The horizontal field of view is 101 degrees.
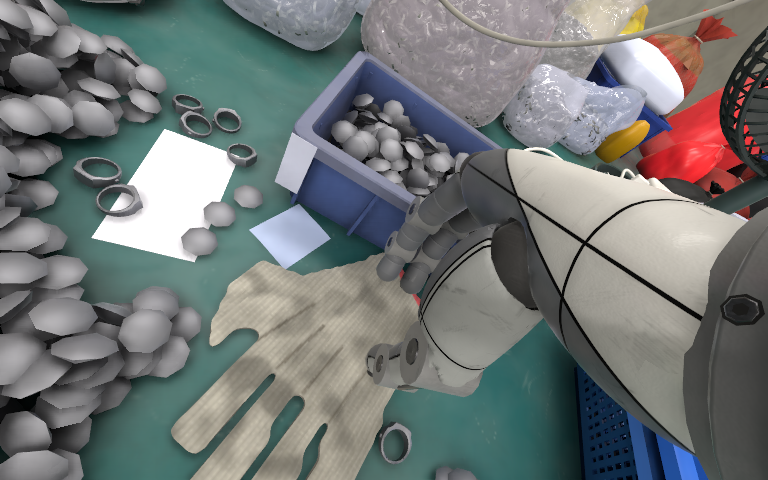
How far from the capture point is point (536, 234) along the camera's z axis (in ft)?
0.245

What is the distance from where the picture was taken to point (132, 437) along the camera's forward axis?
5.57 inches

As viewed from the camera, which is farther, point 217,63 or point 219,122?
point 217,63

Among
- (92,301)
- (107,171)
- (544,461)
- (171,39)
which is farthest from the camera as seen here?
(171,39)

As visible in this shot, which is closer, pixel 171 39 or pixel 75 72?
pixel 75 72

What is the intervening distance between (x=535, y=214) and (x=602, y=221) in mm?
16

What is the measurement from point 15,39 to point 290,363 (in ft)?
0.753

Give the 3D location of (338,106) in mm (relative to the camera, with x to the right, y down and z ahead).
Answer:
(-36, -106, 254)

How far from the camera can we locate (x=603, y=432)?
0.234m

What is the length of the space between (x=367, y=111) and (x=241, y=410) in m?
0.253

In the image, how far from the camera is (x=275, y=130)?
279 millimetres

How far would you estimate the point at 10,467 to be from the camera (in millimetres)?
110

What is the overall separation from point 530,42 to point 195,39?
295mm

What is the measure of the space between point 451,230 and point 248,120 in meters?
0.198

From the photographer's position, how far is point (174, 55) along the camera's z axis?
26.7 cm

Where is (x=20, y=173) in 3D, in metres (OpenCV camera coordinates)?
(-0.186, -0.034, 0.163)

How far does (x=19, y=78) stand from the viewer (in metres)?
0.171

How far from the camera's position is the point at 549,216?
73mm

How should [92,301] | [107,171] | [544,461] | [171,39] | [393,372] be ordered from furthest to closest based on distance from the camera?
[171,39] > [544,461] > [107,171] > [92,301] > [393,372]

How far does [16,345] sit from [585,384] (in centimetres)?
35.4

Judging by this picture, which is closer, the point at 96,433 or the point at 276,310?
the point at 96,433

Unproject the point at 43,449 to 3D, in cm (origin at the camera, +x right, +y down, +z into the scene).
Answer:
(-12.5, 7.7, 11.7)

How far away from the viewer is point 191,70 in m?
0.267
